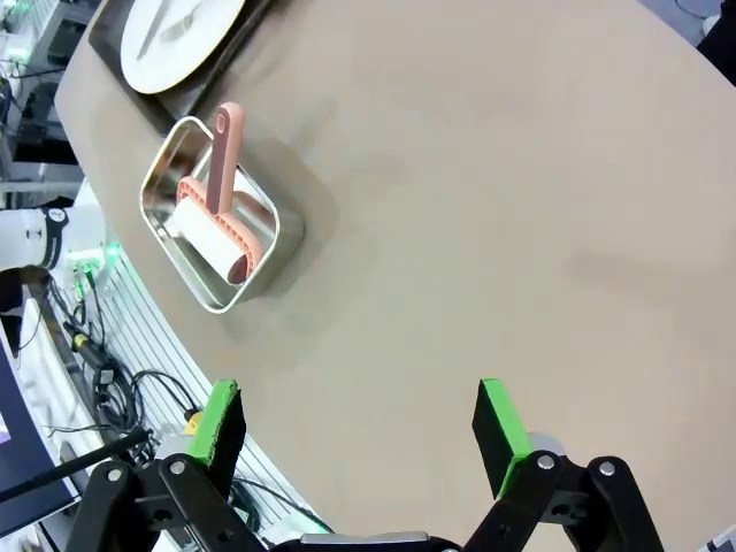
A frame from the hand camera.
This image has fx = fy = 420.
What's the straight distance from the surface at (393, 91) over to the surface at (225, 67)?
~0.22 meters

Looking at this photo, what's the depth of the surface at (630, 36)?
~0.26 meters

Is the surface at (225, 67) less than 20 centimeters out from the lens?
No

